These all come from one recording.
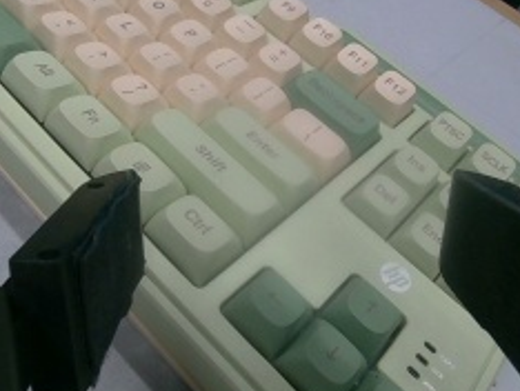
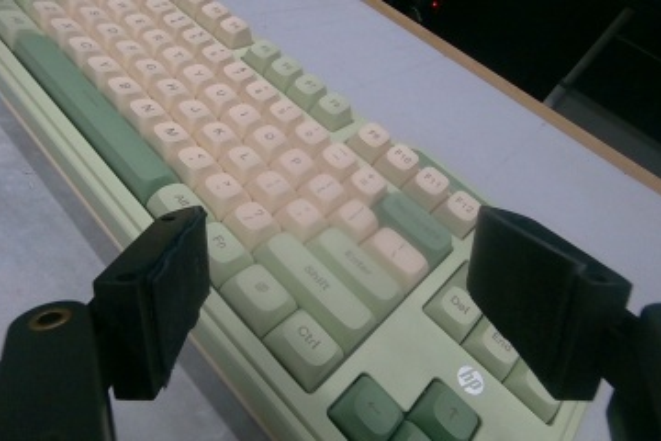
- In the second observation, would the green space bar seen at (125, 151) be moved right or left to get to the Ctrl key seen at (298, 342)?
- Right
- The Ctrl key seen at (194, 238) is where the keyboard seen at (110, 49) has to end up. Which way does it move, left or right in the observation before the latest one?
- Right
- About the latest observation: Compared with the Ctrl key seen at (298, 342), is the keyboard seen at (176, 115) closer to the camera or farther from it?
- Farther
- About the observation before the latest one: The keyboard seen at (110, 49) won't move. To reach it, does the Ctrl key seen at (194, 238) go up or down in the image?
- Up
